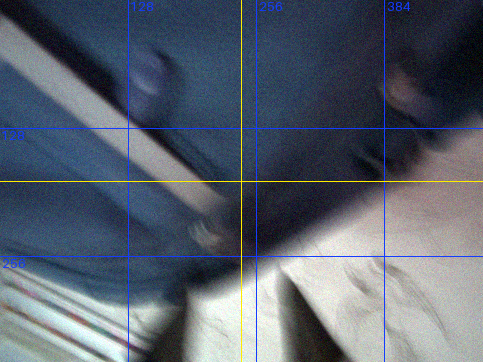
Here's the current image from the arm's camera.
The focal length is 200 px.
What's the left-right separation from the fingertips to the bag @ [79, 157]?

Left: 0.051 m.

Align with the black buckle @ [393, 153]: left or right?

Right.

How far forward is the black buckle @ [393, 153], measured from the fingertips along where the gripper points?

Roughly 0.043 m.

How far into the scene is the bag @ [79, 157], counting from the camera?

Roughly 0.067 m.

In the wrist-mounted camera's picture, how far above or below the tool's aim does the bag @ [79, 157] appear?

Up: 0.063 m.

